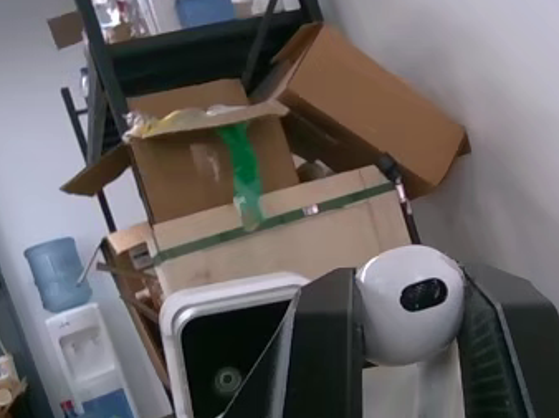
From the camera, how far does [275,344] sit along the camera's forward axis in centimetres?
7.5

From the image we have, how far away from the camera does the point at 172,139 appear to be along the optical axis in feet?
3.540

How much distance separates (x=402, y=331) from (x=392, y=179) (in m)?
1.015

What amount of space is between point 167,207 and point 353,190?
0.970 feet

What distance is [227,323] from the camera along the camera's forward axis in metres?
0.182

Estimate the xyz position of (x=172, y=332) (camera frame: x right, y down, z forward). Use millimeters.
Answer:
(-29, 35, 185)

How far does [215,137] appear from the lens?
1.075 meters

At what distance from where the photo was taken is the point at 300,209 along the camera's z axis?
3.435 feet

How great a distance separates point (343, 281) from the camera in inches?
3.56

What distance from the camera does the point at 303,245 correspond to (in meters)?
1.034

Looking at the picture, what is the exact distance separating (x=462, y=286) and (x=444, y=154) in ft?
3.569

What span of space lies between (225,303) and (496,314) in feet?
0.382

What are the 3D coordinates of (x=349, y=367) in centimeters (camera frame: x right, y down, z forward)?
(0.7, 1.7, 6.7)

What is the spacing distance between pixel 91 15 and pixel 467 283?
140.6 cm

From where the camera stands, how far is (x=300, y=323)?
0.250ft

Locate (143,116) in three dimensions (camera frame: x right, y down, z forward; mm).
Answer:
(-218, -149, 1116)

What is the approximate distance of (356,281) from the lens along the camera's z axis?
9.4 cm
